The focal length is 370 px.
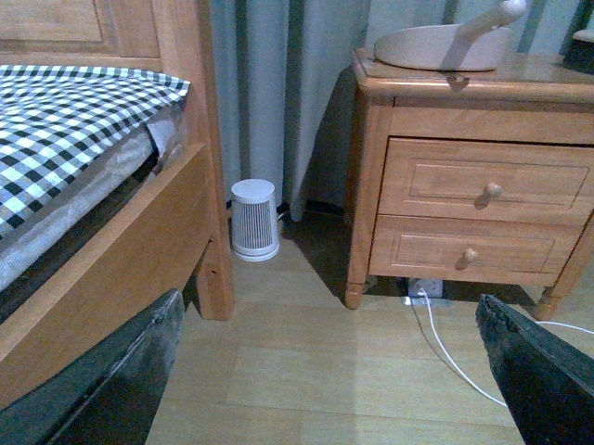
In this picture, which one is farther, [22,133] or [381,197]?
[381,197]

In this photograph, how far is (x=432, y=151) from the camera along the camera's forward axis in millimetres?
622

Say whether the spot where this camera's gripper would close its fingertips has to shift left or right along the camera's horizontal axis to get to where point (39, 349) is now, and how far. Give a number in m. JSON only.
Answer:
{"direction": "left", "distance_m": 0.187}

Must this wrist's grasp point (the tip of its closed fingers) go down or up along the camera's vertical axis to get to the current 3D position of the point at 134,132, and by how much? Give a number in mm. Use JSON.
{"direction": "up", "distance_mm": 126}

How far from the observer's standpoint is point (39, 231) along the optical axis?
0.925 ft

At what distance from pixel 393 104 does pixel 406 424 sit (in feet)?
1.743

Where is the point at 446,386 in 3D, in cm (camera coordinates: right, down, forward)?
(27.9, 29.5, 68.2)

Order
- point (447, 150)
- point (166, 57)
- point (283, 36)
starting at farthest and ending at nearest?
point (283, 36) → point (447, 150) → point (166, 57)

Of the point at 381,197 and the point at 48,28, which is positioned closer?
the point at 48,28

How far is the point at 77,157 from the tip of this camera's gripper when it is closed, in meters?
0.298

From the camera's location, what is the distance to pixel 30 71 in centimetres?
50.2

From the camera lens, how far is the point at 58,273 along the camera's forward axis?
0.296 meters

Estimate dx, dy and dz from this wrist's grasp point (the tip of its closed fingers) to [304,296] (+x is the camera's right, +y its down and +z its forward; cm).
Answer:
(1.1, 14.2, 77.8)

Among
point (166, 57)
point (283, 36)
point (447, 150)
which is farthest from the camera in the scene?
point (283, 36)

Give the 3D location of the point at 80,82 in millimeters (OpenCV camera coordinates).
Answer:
(-277, -187, 471)

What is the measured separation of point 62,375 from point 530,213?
0.755 meters

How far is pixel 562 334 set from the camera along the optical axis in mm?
769

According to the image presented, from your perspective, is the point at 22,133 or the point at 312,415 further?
the point at 312,415

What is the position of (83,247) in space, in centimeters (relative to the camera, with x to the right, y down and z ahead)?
(-19.1, 1.8, 32.9)

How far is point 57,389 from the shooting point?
0.065 metres

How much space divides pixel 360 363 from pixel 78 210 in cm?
58.3

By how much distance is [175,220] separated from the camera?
1.554ft

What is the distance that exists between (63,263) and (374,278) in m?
0.741

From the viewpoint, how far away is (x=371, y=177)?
0.650m

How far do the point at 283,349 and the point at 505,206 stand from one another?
50.2 cm

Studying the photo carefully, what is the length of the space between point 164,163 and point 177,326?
0.419m

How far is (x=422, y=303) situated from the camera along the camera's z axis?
0.861 meters
